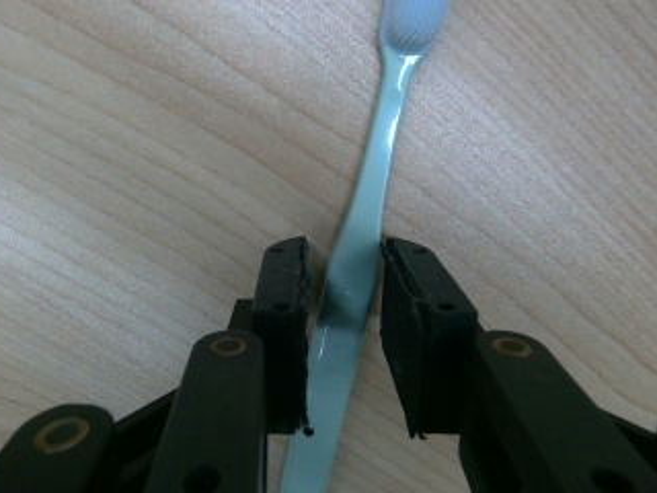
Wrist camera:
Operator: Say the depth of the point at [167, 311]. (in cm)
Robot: 11.4
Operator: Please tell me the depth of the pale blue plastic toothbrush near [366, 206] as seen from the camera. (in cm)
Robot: 10.8
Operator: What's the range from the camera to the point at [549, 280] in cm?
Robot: 11.6
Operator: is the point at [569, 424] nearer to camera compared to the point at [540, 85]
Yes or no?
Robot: Yes.
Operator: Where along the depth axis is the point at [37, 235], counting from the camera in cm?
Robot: 10.7
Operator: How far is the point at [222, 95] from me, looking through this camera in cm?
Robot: 10.1
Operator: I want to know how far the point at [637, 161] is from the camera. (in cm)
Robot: 10.9
